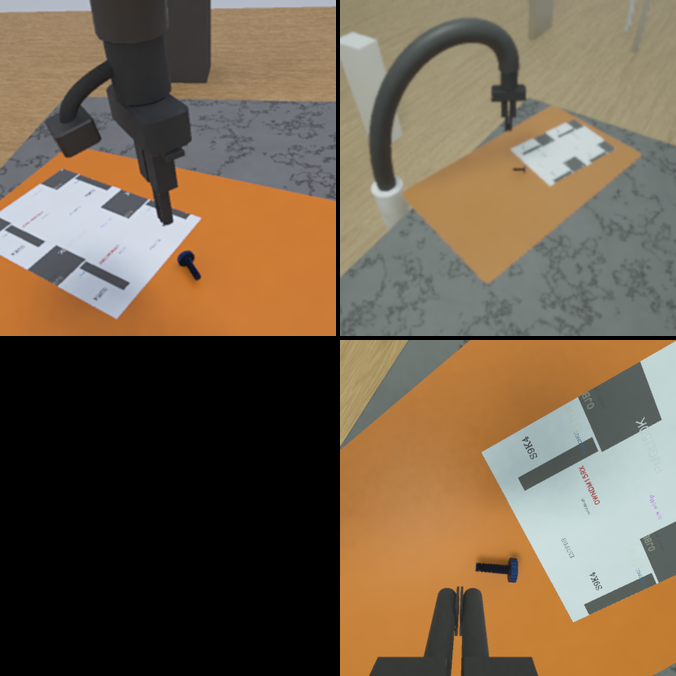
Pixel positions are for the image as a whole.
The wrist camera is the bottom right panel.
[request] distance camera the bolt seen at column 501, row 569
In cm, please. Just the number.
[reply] 25.4
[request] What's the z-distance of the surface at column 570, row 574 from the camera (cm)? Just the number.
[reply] 28.1
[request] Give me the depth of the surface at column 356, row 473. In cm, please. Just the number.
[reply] 22.7
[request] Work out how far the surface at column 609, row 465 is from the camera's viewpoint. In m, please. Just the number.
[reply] 0.260
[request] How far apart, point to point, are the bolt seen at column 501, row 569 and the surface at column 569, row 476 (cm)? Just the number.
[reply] 11.1
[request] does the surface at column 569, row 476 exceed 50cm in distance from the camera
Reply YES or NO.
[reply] NO.
